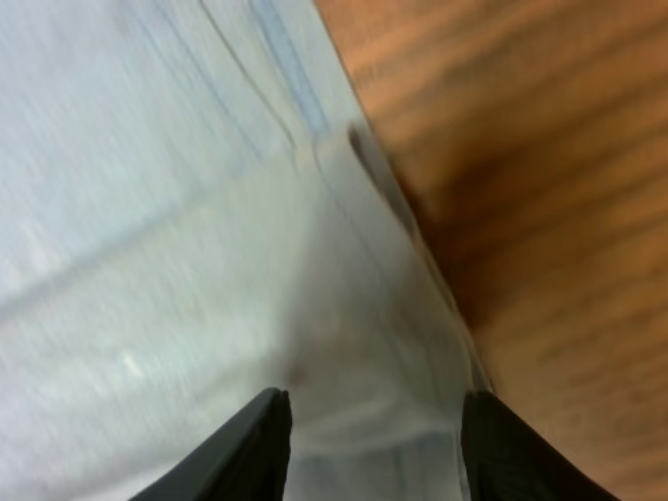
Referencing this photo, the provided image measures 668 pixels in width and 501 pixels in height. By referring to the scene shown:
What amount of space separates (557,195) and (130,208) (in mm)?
111

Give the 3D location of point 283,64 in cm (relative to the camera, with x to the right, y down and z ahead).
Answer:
(-1.2, -4.5, 11.0)

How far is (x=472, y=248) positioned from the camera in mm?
110

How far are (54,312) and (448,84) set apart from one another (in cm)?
12.8

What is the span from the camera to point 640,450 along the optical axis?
0.370 feet

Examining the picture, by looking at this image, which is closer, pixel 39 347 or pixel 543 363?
pixel 543 363

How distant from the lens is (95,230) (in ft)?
0.429

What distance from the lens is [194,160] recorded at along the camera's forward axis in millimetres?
120

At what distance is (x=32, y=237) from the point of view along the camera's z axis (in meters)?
0.135

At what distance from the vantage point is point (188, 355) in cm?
13.4

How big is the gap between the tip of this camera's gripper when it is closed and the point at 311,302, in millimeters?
37

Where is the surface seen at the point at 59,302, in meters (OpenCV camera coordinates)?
(-0.080, 0.015, 0.138)

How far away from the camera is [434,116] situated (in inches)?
4.15

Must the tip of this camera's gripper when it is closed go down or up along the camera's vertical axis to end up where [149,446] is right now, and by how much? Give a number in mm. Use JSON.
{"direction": "down", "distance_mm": 26}

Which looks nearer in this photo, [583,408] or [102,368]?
[583,408]

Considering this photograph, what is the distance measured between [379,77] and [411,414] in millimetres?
87

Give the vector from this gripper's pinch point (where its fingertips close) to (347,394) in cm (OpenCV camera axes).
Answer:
(-0.5, 0.5, 2.8)

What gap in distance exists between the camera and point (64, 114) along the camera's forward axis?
12.5 cm

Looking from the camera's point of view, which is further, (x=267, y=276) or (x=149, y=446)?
(x=149, y=446)

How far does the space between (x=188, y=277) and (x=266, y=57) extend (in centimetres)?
6.2

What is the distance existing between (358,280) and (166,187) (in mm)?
56

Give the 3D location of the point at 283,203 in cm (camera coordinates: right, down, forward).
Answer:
(-1.3, -1.2, 11.8)

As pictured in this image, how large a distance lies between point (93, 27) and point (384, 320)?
104mm

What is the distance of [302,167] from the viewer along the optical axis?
4.51 inches

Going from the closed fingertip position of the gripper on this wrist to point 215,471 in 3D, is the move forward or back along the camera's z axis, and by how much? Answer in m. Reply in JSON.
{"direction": "back", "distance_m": 0.033}
